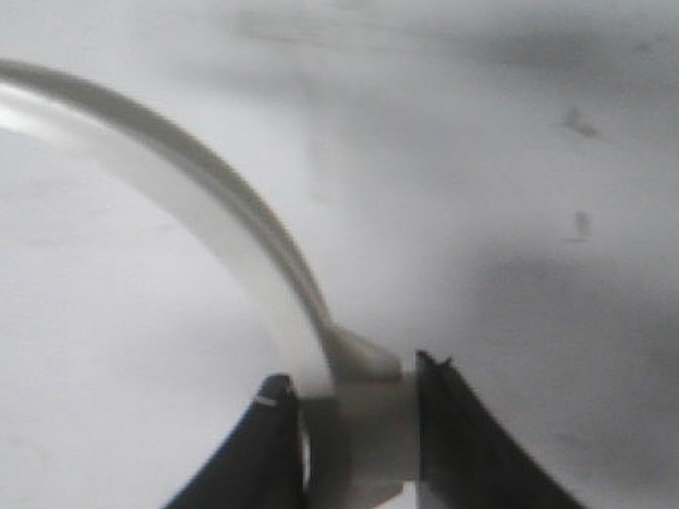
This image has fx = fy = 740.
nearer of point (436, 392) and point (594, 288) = point (436, 392)
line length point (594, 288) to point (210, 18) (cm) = 12.1
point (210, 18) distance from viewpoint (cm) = 18.7
